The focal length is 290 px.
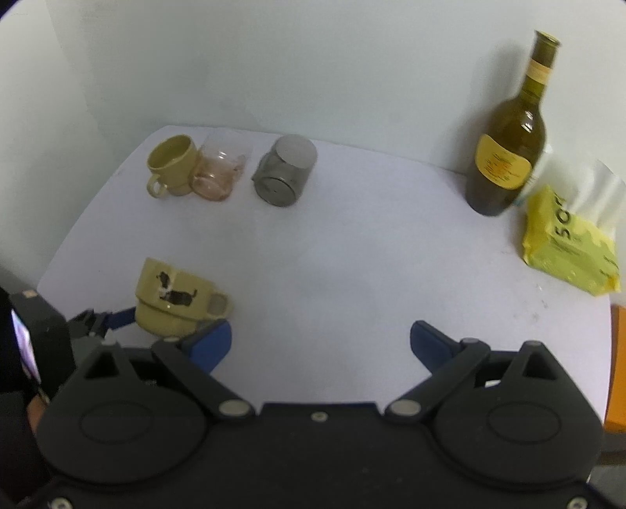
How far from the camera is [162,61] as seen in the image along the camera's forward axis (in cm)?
43.2

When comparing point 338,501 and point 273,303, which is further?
point 273,303

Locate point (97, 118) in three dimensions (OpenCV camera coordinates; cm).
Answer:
(-73.8, -43.9, 66.8)

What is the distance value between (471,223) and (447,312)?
143 millimetres

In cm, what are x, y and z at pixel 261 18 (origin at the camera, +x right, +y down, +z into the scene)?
(-8.8, -34.3, 32.0)

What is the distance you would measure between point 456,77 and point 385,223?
0.226 metres

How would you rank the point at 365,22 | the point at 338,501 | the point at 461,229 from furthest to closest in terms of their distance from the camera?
the point at 461,229, the point at 365,22, the point at 338,501

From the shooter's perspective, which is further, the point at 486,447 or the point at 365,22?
the point at 365,22

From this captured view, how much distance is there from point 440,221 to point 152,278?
1.195 ft

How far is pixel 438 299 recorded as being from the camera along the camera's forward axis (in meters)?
0.320

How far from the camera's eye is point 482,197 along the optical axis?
352 millimetres

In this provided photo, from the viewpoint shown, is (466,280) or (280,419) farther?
(466,280)

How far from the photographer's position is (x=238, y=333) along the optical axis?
31.8 centimetres

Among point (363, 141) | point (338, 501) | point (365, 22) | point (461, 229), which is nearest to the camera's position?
point (338, 501)

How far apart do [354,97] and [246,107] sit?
211mm

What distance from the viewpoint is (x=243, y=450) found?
0.139ft

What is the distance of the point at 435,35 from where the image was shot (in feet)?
0.872

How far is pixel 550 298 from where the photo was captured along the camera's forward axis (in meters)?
0.303

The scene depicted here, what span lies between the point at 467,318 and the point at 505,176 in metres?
0.180

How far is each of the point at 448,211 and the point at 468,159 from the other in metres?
0.099

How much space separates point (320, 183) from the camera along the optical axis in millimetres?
428

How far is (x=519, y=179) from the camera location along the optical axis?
29.4 cm

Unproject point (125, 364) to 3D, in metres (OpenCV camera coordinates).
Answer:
(-0.054, 0.031, 0.062)
